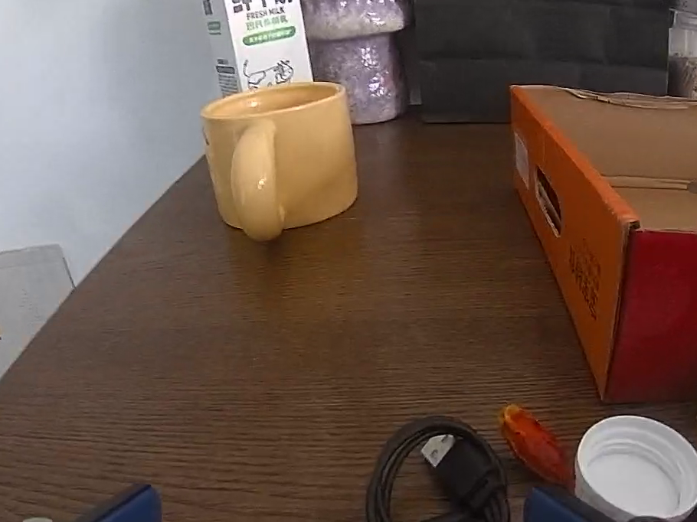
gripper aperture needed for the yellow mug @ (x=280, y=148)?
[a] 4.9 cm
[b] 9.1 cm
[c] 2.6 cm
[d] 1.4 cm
[b]

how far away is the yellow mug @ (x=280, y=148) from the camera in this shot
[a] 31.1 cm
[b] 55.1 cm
[a]

